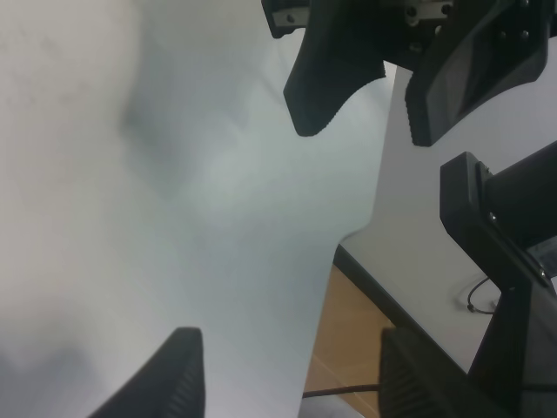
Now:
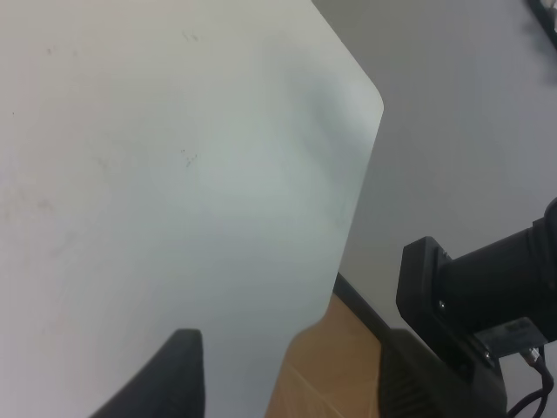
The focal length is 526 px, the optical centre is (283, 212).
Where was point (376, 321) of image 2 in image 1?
[380, 297]
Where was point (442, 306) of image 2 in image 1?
[493, 217]
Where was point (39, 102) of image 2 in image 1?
out of view
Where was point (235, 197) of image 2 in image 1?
[266, 85]
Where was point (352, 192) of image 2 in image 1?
[383, 105]
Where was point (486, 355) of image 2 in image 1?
[542, 273]
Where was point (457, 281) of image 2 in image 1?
[507, 192]
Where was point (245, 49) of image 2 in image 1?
out of view
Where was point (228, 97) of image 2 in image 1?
out of view
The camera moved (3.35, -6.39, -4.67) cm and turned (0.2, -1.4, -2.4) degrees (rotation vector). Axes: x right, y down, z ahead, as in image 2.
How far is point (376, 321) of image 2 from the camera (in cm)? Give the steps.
In image 1: (380, 297)
Lens distortion: small
Corrected for the turn = (380, 297) rotated by (-0.2, 1.4, 2.4) degrees = (390, 304)
Parallax in y = 304 - 321 = -17 px
Pixels from centre = 304 - 212 = 92 px
Depth = (focal length * move down - pixels from centre * move ahead) / parallax = (526 * (-6.39) - 92 * (-4.67)) / (-17) = (-3361.14 - (-429.64)) / (-17) = -2931.5 / (-17) = 172.4 cm
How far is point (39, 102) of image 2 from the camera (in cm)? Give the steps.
In image 1: out of view, so can't triangulate
Depth by eye: about 27.4 cm
